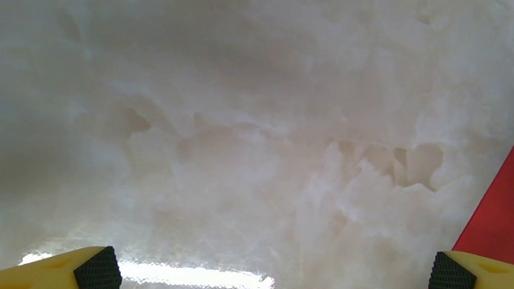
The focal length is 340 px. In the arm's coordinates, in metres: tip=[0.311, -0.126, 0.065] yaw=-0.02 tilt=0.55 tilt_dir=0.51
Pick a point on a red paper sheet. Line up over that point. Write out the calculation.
Red paper sheet: at (510, 229)
Where the gripper would land: (214, 203)
Error right in the picture ≈ 0.217 m
Error up in the picture ≈ -0.055 m
Picture right, in the arm's axes = (cos(yaw), sin(yaw)) = (cos(-0.02), sin(-0.02)) = (1.000, -0.020)
Picture up, in the arm's axes = (-sin(yaw), cos(yaw)) = (0.020, 1.000)
Move = error right * picture right + error up * picture up = 0.217 * (1.000, -0.020) + (-0.055) * (0.020, 1.000) = (0.216, -0.059) m
New position = tip + move = (0.311, -0.126) + (0.216, -0.059) = (0.527, -0.185) m
Distance to move = sqrt(0.216^2 + (-0.059)^2) = 0.224 m
Lined up already (within 0.02 m)? 0.224 >= 0.02, so no
